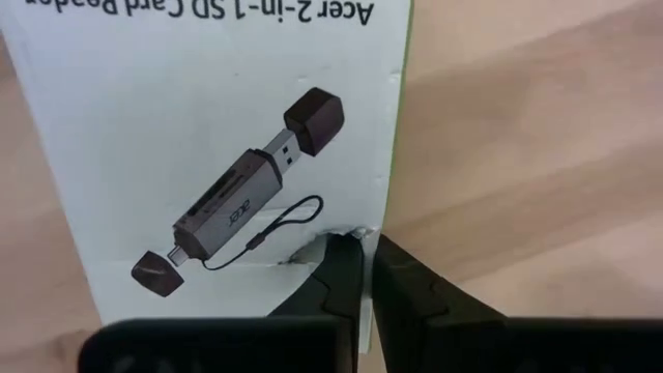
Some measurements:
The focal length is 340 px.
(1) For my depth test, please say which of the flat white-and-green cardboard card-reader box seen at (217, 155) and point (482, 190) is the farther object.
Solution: I think point (482, 190).
